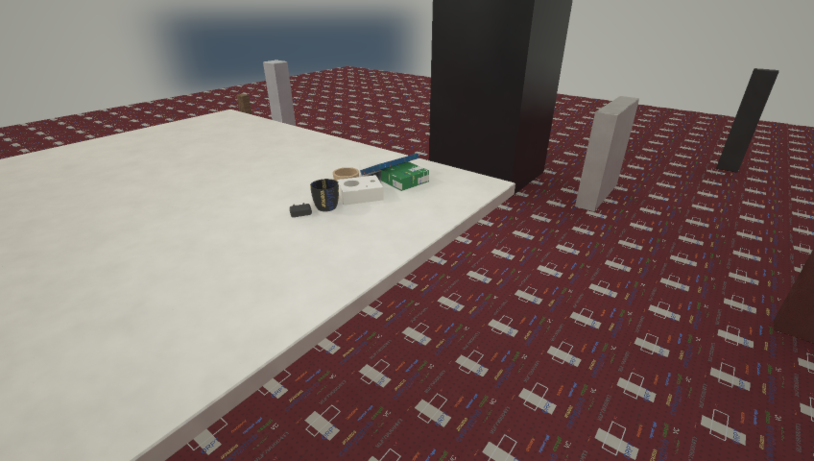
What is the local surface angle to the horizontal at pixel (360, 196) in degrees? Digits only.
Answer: 90
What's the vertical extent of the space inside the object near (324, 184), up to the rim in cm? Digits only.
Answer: 5
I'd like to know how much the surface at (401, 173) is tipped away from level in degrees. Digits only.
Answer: 1
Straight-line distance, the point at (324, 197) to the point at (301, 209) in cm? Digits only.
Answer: 5
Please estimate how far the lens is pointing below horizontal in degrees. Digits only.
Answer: 30
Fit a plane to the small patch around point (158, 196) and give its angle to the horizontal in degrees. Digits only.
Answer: 0
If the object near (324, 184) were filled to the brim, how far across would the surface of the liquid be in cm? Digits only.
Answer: 5
